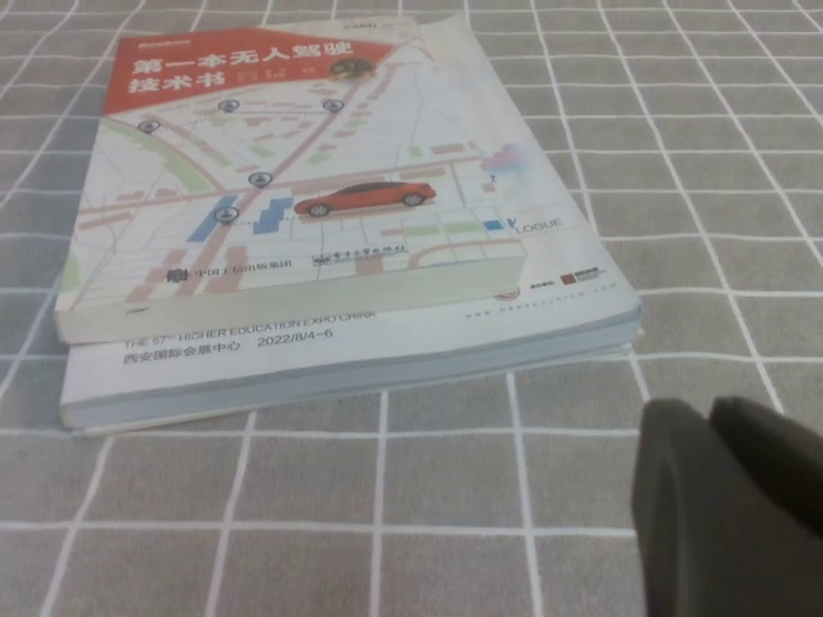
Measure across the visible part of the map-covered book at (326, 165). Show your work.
True size ≈ 19.8 cm
Edge pixels: (83, 193), (510, 145)
Size in pixels = √((510 − 83)² + (193 − 145)²) = 430 px
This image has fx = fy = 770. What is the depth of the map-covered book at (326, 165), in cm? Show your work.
Distance from the camera = focal length × true size / size in pixels = 770 × 19.8 / 430 = 35.5 cm
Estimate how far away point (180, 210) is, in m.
0.321
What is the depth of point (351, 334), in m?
0.291
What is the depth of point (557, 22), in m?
0.548
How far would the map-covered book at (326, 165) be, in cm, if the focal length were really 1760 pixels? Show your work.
Distance from the camera = focal length × true size / size in pixels = 1760 × 19.8 / 430 = 81.0 cm
